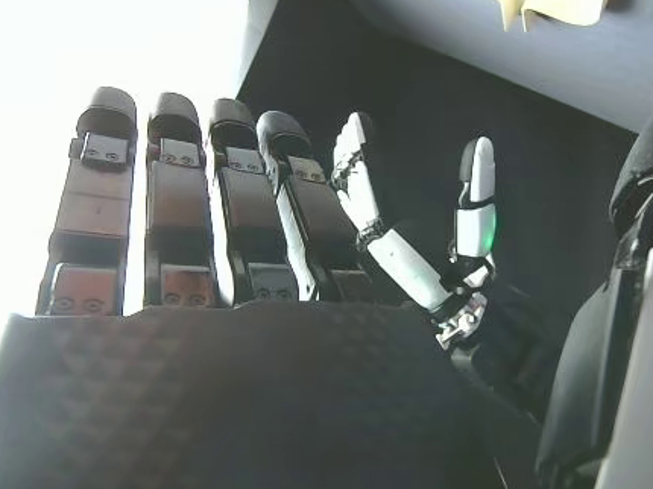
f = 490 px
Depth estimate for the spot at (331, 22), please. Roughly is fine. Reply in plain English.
Seen from the camera, the spot at (331, 22) lies at a depth of 74 cm.

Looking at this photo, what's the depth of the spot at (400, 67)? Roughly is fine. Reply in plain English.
In this image, the depth of the spot at (400, 67) is roughly 77 cm.

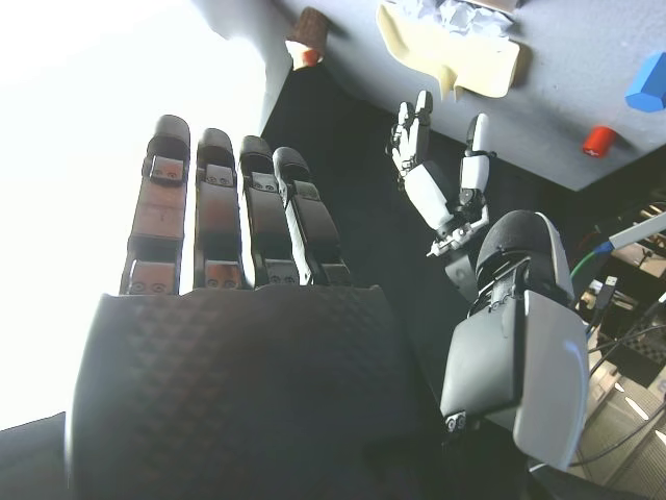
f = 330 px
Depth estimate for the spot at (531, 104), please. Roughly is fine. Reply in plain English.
Seen from the camera, the spot at (531, 104) lies at a depth of 44 cm.

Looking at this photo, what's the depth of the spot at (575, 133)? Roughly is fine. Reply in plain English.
In this image, the depth of the spot at (575, 133) is roughly 46 cm.

